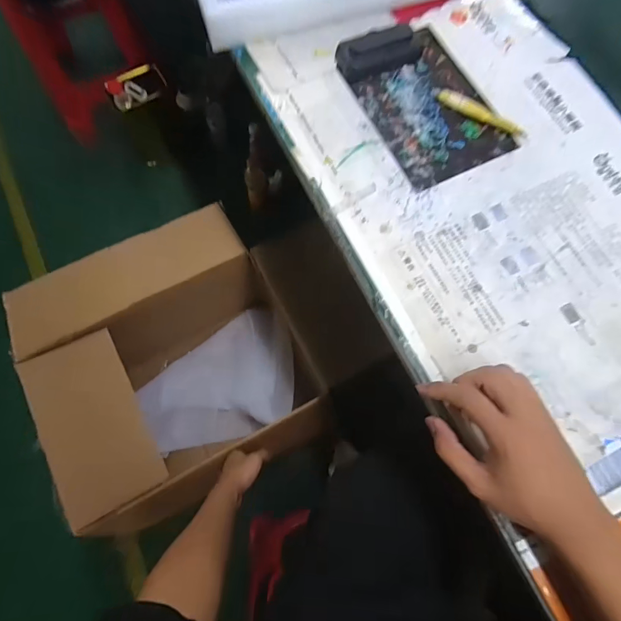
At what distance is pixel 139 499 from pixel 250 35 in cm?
81.4

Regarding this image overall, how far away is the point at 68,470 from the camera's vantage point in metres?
0.702

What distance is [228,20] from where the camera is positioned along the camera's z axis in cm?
48.4

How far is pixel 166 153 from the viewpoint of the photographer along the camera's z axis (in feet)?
4.604

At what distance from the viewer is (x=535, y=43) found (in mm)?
503

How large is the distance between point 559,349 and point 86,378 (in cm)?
75.6

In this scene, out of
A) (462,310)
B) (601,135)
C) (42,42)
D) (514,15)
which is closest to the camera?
(462,310)

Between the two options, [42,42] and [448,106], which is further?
[42,42]

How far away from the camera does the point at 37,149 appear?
53.73 inches

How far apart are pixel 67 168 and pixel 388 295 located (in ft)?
4.642

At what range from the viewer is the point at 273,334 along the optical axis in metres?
1.063

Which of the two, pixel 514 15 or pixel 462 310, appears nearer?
pixel 462 310

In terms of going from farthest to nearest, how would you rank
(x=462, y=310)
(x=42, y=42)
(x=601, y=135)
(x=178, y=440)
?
(x=42, y=42) > (x=178, y=440) > (x=601, y=135) > (x=462, y=310)

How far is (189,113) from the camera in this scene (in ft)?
4.665

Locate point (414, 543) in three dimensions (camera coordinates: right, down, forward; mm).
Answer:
(126, 282, 465)

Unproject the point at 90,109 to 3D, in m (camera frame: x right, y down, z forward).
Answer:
(-0.755, -0.688, 1.315)

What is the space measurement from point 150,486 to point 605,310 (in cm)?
80.7

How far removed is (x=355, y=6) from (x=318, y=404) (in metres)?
0.661

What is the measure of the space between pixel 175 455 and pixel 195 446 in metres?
0.054

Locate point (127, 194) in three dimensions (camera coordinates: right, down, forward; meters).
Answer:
(-0.663, -0.419, 1.390)

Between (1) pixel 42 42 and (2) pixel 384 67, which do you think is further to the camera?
(1) pixel 42 42

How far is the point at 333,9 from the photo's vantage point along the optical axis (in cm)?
51.3

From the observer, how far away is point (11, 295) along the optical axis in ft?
2.718
